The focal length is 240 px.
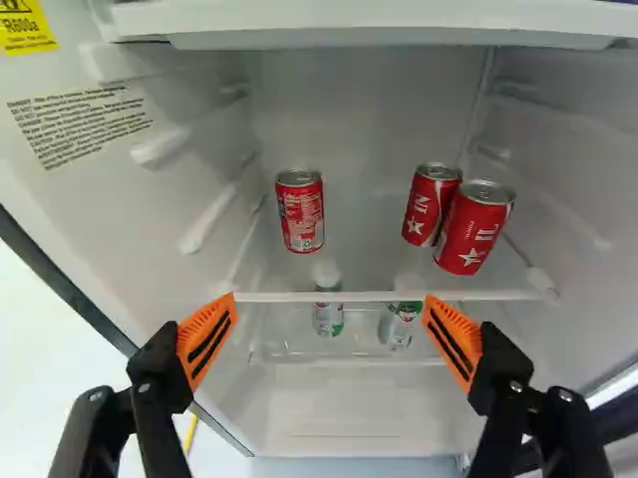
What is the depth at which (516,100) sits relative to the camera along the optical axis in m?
0.318

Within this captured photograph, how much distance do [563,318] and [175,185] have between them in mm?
427

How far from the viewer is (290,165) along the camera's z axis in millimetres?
451

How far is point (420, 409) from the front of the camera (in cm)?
50.7

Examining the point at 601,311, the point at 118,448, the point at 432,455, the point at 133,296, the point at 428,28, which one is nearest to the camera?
the point at 118,448

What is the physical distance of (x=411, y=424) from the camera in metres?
0.490

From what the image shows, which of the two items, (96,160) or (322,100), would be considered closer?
(96,160)

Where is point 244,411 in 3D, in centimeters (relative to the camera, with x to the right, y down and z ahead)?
(-13.7, 26.0, 38.0)

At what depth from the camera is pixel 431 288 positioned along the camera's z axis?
1.016 ft

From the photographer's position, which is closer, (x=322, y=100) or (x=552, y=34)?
(x=552, y=34)

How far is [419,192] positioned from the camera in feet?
0.974

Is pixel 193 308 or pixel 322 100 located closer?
pixel 193 308

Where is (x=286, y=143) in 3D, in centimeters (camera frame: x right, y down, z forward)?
(-7.8, -19.3, 42.7)

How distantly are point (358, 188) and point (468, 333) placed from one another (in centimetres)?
38.3

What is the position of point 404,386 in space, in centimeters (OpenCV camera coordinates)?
(16.8, 30.8, 53.4)

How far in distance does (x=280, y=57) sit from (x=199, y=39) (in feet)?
0.863

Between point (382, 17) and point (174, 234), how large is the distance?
0.718ft

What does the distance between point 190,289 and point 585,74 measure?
1.471ft

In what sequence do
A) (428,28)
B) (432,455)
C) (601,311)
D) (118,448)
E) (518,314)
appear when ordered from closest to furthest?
(118,448)
(428,28)
(601,311)
(518,314)
(432,455)

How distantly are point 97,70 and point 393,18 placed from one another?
174 millimetres

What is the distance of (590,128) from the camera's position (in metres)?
0.224

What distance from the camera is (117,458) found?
0.317 feet

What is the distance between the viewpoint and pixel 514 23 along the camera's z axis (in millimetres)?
128
